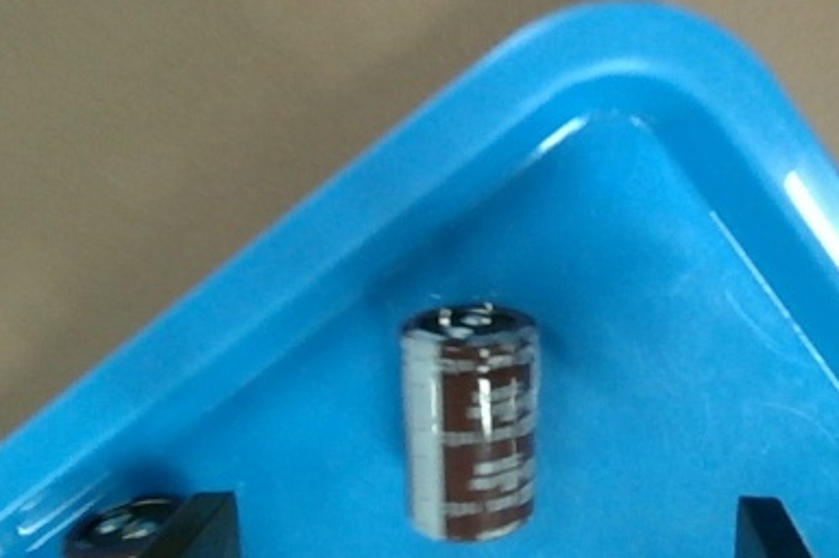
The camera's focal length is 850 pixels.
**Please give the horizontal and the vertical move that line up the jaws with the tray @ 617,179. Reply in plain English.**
Shift 28 mm to the right and 69 mm up.

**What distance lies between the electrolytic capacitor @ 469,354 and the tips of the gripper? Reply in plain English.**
Something like 39 mm.

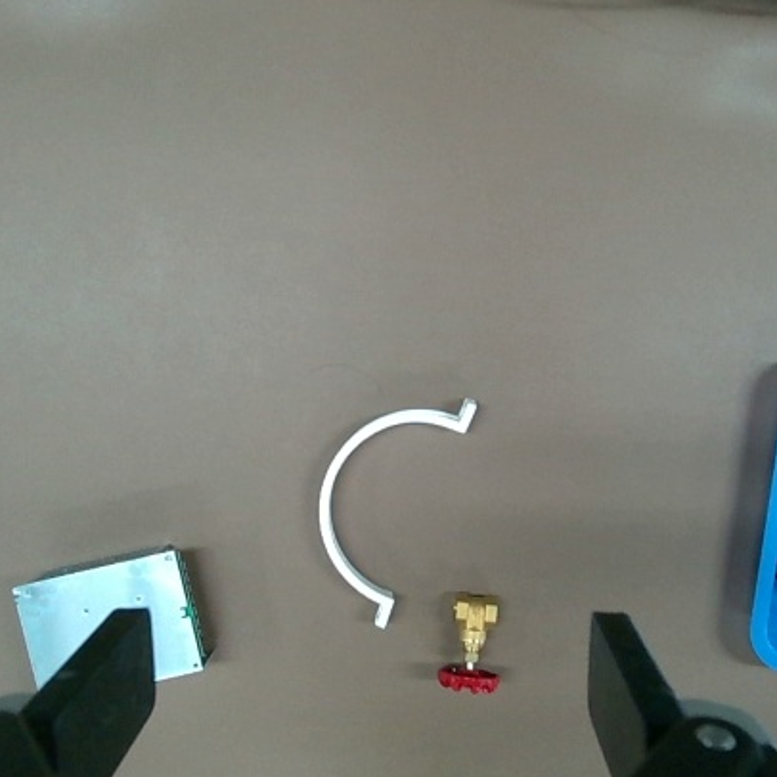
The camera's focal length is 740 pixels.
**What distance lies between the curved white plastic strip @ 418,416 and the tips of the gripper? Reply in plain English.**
Something like 439 mm.

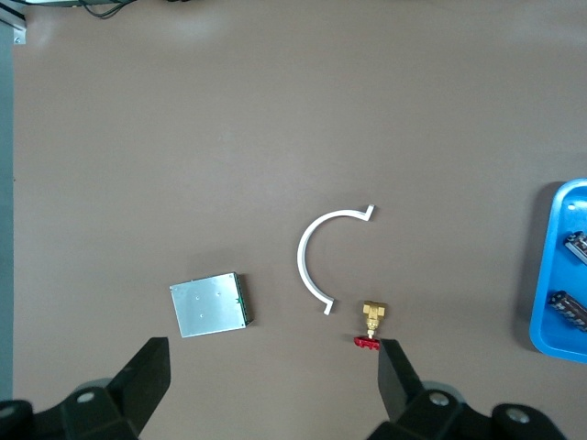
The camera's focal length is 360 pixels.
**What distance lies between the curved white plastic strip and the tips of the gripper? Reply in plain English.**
Something like 439 mm.

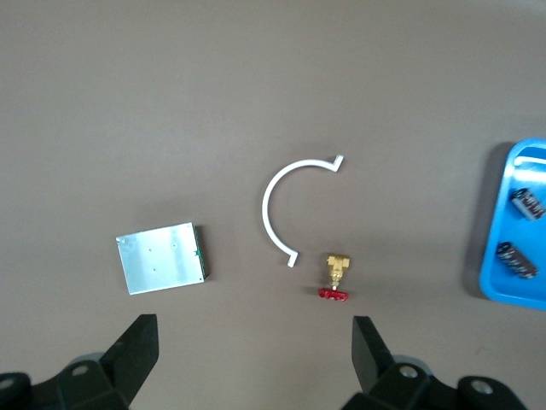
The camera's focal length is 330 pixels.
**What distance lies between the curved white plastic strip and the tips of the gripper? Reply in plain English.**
Something like 398 mm.

